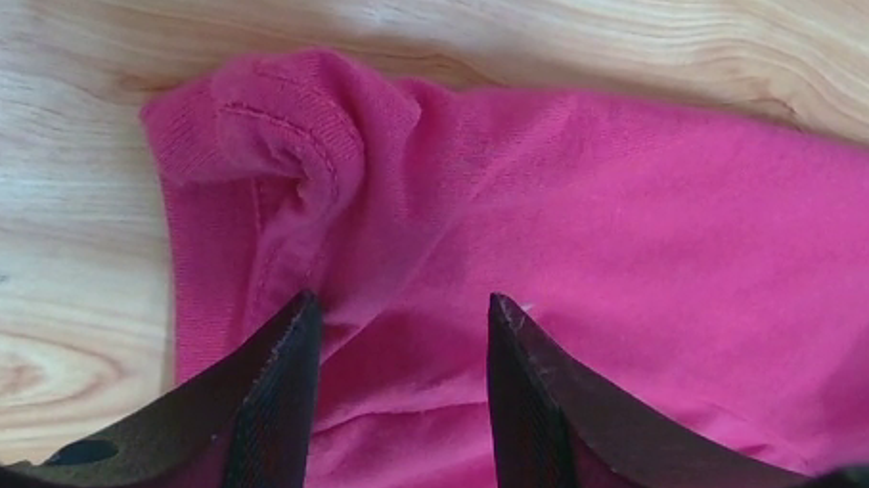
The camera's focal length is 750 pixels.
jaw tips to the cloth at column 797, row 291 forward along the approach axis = 0.04m
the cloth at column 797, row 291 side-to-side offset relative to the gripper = 0.11m to the right
